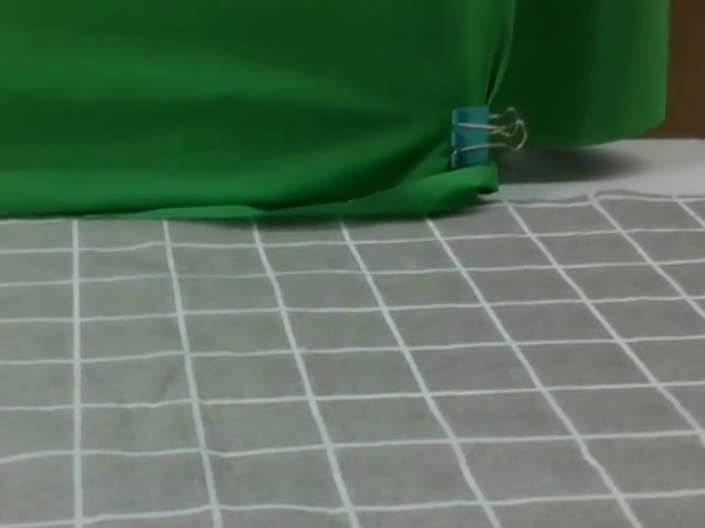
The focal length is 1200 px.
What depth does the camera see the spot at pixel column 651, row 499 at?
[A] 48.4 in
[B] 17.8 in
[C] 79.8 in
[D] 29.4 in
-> B
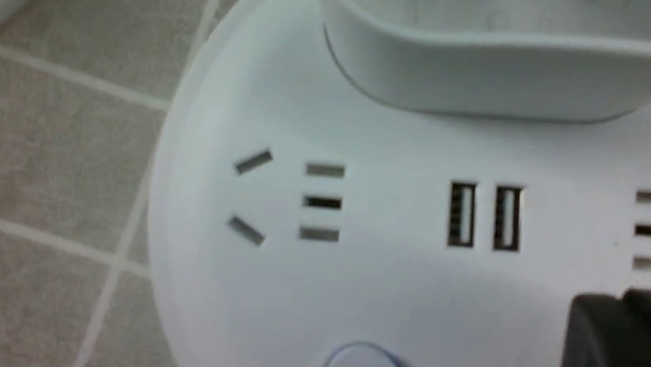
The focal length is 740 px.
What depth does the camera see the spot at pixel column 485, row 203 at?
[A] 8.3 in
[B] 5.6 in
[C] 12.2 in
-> B
